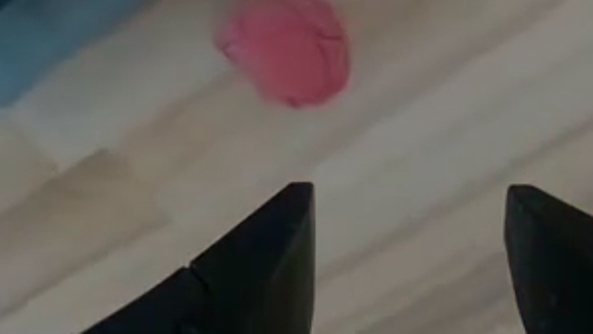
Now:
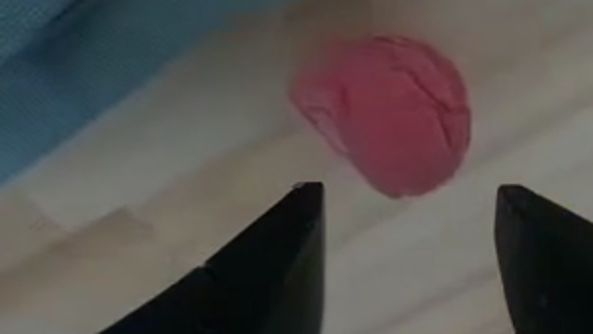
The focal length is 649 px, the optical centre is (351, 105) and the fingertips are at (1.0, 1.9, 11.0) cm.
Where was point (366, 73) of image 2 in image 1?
[270, 17]
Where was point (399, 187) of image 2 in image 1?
[290, 96]
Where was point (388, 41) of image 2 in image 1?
out of view
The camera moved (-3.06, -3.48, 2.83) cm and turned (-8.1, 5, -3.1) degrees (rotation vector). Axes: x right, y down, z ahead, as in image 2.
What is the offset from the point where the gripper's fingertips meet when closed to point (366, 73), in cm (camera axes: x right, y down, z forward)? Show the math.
In image 1: (270, 17)
Lens distortion: small
Corrected for the turn = (270, 17) rotated by (8.1, -5, 3.1) degrees = (216, -87)
Parallax in y = -87 - 73 = -160 px
Pixels from centre = -87 - 105 = -192 px
Depth = (focal length * move down - pixels from centre * move ahead) / parallax = (649 * (-3.48) - (-192) * 2.83) / (-160) = (-2258.52 - (-543.36)) / (-160) = -1715.16 / (-160) = 10.7 cm
Right of the camera = (x - centre x) * depth / focal length = (366 - 351) * 10.7 / 649 = 0.2 cm
Down from the camera = (y - centre y) * depth / focal length = (73 - 105) * 10.7 / 649 = -0.5 cm
From the fingertips = (right, down, depth) - fingertips = (0.2, -0.5, 10.7) - (1.0, 1.9, 11.0) = (-0.8, -2.4, -0.3) cm
Would closing now pinch that exact spot? no
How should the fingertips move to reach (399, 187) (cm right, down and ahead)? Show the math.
In image 1: (290, 96)
Lens distortion: small
Corrected for the turn = (290, 96) rotated by (8.1, -5, 3.1) degrees = (234, -2)
Parallax in y = -2 - 187 = -189 px
Pixels from centre = -2 - 105 = -107 px
Depth = (focal length * move down - pixels from centre * move ahead) / parallax = (649 * (-3.48) - (-107) * 2.83) / (-189) = (-2258.52 - (-302.81)) / (-189) = -1955.71 / (-189) = 10.3 cm
Right of the camera = (x - centre x) * depth / focal length = (399 - 351) * 10.3 / 649 = 0.8 cm
Down from the camera = (y - centre y) * depth / focal length = (187 - 105) * 10.3 / 649 = 1.3 cm
From the fingertips = (right, down, depth) - fingertips = (0.8, 1.3, 10.3) - (1.0, 1.9, 11.0) = (-0.2, -0.6, -0.7) cm
Would closing now pinch that exact spot? yes
